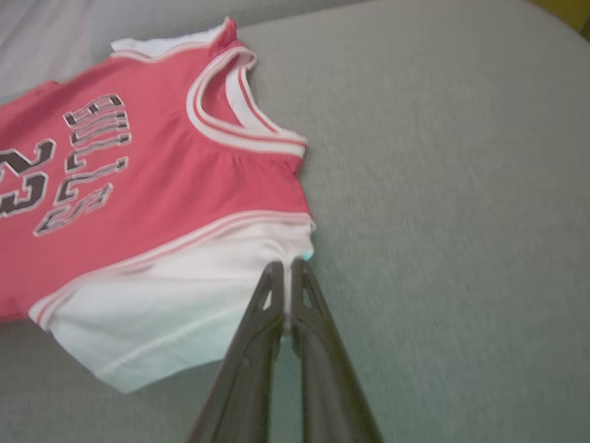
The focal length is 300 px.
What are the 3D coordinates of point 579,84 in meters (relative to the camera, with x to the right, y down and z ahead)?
(0.247, -0.119, 0.269)

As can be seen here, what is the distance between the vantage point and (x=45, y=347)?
7.51 inches

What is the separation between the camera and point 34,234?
22.6 centimetres

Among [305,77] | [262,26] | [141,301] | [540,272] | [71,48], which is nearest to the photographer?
[141,301]

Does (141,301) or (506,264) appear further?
(506,264)

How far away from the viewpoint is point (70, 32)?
1.381m

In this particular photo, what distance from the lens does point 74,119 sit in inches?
11.64

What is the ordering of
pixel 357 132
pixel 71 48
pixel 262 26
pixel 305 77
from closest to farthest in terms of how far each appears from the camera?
pixel 357 132 < pixel 305 77 < pixel 262 26 < pixel 71 48

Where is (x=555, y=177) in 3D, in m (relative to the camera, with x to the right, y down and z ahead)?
(0.182, -0.031, 0.217)

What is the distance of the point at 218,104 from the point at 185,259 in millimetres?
168

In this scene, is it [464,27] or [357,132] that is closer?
[357,132]

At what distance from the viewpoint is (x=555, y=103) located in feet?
0.841

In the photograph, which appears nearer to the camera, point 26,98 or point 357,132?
point 357,132

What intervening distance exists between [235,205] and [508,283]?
7.07 inches

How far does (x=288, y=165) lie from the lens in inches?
9.08

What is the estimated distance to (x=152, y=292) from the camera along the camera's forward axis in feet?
0.461

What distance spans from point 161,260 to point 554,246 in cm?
24.2

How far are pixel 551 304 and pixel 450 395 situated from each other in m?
0.082

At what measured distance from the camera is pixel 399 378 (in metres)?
0.166

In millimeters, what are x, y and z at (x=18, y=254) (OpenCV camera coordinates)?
(-209, 24, 215)

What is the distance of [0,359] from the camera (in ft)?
0.625

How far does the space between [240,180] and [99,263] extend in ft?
0.361

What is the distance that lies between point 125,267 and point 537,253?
25.4 centimetres
